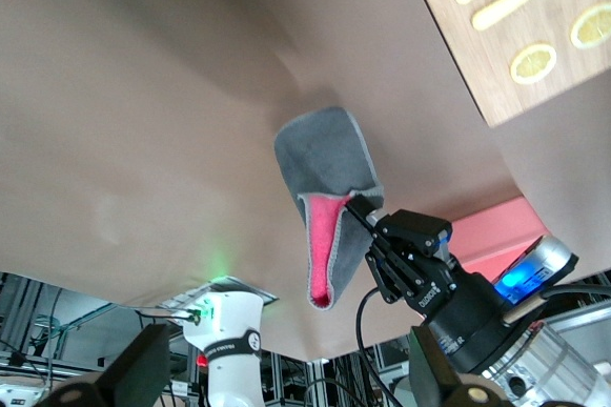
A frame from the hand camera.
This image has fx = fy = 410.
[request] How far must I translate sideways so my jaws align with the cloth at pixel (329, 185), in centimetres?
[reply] Something like 2.5 centimetres right.
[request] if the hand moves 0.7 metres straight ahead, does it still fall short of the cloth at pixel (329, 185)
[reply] no
